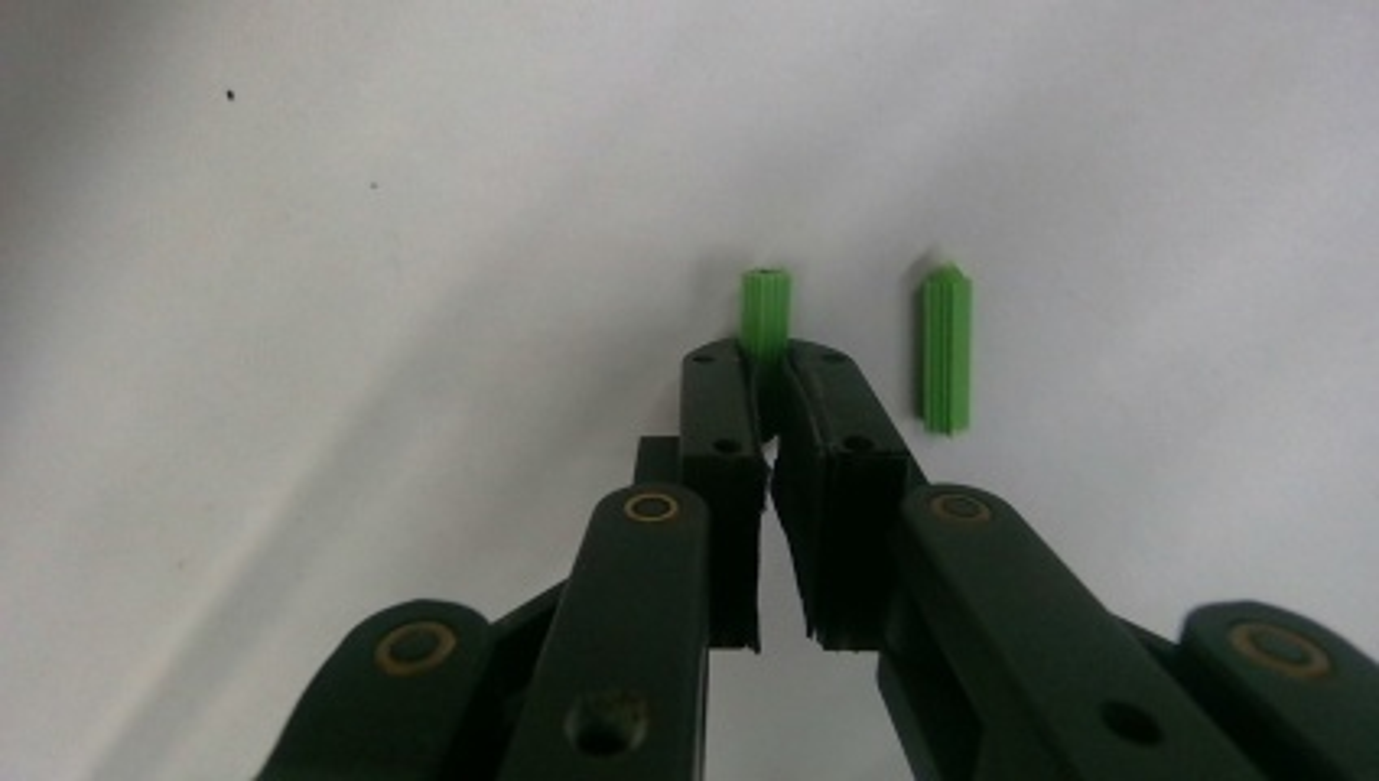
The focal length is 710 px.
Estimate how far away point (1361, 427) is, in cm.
11.3
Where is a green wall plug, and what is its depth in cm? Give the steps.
Pixel: (765, 310)
Edge pixels: (765, 271), (765, 366)
Apparent size = 366 − 271 = 95 px
True size ≈ 1.4 cm
Distance = focal length × true size / apparent size = 710 × 1.4 / 95 = 10.5 cm
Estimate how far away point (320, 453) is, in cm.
12.0
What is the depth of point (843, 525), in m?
0.077
